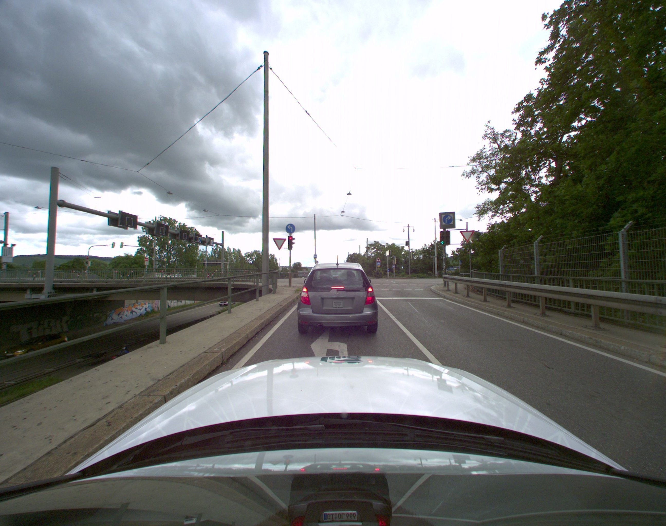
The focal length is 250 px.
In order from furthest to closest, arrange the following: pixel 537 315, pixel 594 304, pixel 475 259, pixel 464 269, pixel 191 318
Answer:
pixel 464 269
pixel 191 318
pixel 475 259
pixel 537 315
pixel 594 304

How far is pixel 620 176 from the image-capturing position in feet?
25.7

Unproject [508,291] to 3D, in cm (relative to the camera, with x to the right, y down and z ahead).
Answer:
(545, 95, 794)

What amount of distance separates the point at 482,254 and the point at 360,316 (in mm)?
14001

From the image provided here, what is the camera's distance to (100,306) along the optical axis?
35367mm

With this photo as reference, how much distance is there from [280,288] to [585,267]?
15843 millimetres

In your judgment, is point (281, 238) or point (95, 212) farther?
point (95, 212)

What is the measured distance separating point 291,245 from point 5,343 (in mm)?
33623

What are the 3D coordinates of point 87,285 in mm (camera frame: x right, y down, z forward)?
(-16960, 1605, 16894)

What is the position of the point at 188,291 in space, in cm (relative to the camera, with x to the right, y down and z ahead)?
(-1099, 218, 1832)

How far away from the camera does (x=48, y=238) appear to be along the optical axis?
16.5 meters

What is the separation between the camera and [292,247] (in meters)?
15.3

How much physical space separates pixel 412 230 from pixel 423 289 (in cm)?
1547

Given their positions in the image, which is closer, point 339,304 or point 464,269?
point 339,304

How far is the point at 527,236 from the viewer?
13156 millimetres

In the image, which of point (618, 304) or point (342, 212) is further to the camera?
point (342, 212)

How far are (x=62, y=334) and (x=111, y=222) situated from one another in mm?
14309

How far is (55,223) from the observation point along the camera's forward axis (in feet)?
55.2

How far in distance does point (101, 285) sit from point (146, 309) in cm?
3450

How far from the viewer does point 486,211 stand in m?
20.0

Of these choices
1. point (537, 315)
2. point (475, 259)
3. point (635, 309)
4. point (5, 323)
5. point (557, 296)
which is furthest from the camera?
point (5, 323)

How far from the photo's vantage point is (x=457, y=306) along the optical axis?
905 centimetres

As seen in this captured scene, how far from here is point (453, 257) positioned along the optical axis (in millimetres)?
49983
